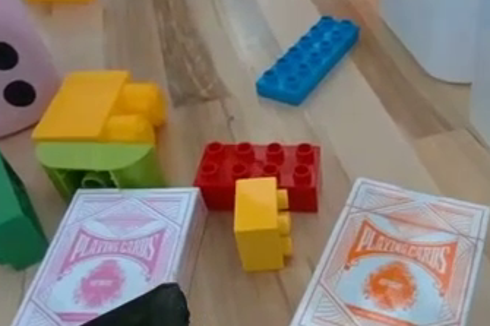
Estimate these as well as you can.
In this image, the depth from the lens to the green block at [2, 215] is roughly 8.6 in.
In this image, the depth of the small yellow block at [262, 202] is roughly 8.5 in.
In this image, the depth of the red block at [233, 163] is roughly 10.0 in.
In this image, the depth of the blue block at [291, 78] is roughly 12.3 in.
